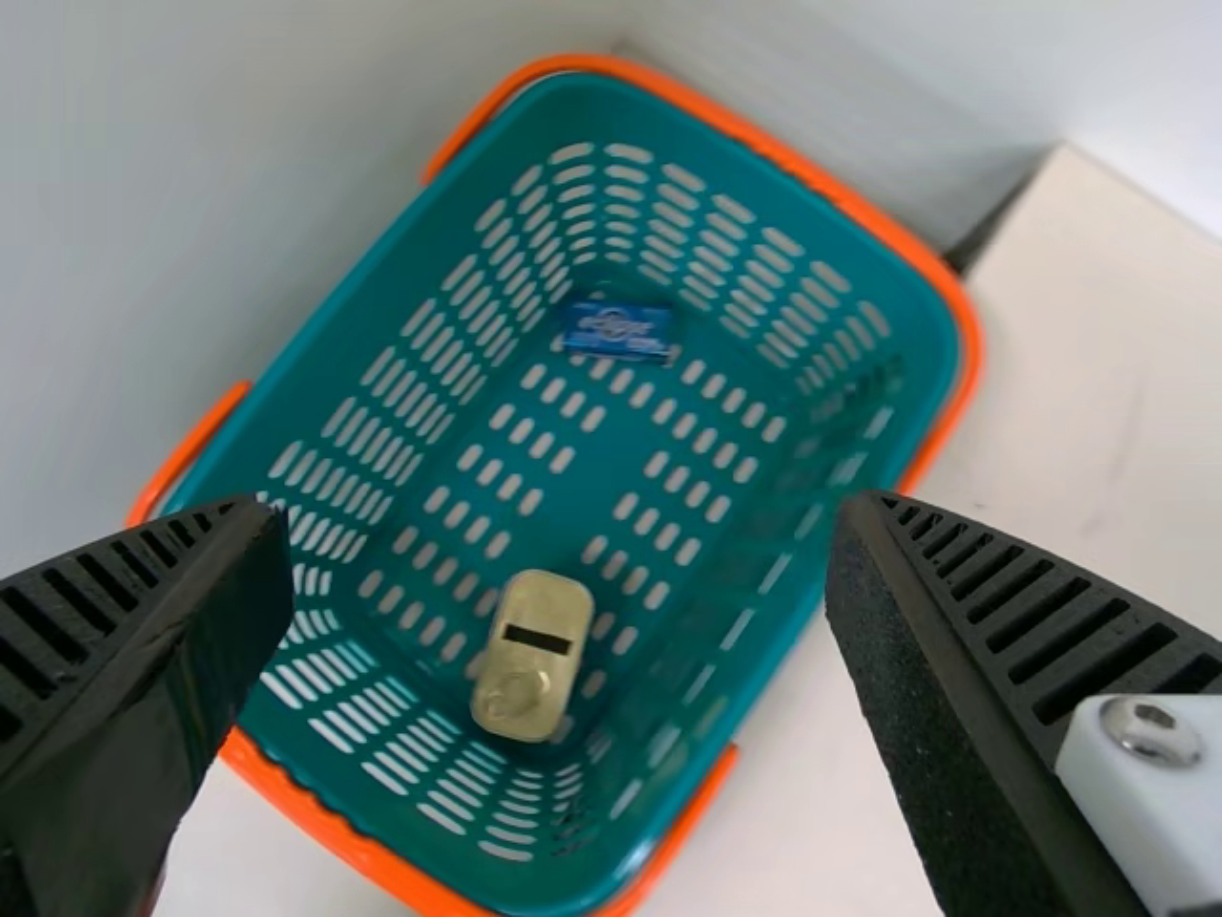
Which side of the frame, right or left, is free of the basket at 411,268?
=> right
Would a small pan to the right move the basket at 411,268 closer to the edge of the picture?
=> yes
